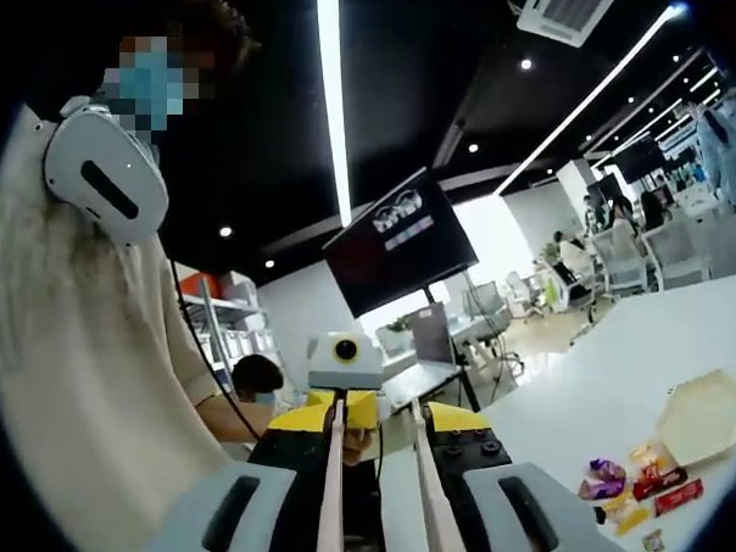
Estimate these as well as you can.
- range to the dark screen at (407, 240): 86 centimeters.
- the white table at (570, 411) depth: 38 centimeters.
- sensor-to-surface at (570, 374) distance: 52 centimeters.
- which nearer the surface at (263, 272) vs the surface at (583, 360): The surface at (583, 360).
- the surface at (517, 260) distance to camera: 467 centimeters.
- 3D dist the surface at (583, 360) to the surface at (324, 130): 283 centimeters.
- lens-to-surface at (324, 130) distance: 242 centimeters.
